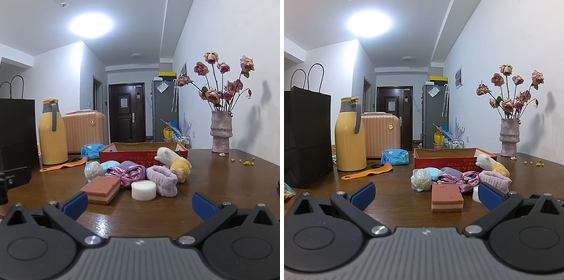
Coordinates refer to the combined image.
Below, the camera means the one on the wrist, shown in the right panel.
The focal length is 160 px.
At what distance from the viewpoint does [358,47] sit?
9.130 ft

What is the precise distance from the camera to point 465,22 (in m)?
1.945

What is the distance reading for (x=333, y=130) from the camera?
274.3 cm

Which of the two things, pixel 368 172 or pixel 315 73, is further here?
pixel 315 73

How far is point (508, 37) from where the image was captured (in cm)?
104.5

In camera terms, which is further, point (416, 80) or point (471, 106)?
point (416, 80)

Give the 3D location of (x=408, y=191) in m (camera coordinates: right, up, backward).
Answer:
(-0.045, -0.148, -0.443)

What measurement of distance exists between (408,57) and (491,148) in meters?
3.429

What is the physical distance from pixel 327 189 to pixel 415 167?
0.316 m

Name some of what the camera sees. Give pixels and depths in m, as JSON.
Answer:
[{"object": "orange strap", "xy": [367, 171], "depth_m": 0.607}, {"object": "lilac fluffy headband", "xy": [496, 180], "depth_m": 0.386}, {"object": "blue tissue pack", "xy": [394, 157], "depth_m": 0.730}, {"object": "purple satin scrunchie", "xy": [462, 179], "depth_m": 0.430}, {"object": "white-and-yellow plush toy", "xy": [491, 165], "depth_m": 0.502}, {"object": "black paper bag", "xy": [303, 138], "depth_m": 0.410}]

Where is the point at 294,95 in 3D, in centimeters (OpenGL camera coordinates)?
(-38.6, 13.5, -35.0)

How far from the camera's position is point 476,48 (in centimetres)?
175.8

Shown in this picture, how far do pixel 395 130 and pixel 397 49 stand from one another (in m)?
3.307

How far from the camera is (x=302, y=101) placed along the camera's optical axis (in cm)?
39.6

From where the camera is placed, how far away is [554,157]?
2.325ft

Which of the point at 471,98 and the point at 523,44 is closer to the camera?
the point at 523,44

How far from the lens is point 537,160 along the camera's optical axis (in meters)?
0.754

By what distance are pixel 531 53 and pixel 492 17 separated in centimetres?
79.5
